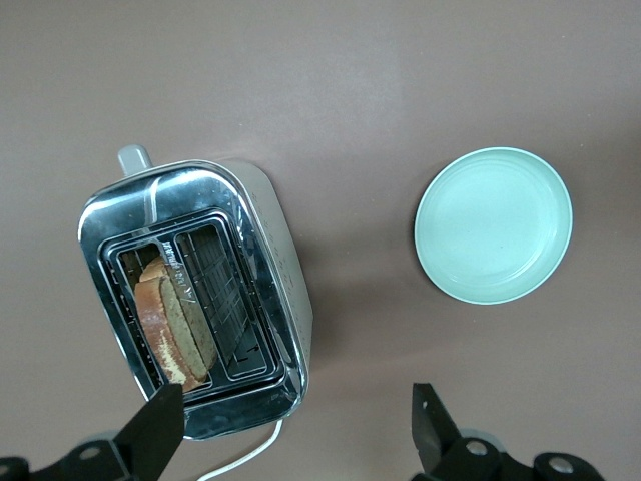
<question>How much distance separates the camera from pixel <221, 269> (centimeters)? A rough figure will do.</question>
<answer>Approx. 36 centimeters</answer>
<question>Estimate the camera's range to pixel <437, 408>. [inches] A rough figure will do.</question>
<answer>Approx. 5 inches</answer>
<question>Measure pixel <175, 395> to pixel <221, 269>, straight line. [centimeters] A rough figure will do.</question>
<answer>Approx. 22 centimeters</answer>
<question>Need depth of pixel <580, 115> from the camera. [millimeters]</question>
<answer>Approx. 478 millimeters</answer>
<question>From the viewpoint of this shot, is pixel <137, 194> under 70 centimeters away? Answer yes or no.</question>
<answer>Yes</answer>
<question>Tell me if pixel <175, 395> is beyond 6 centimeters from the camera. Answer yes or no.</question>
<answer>Yes</answer>
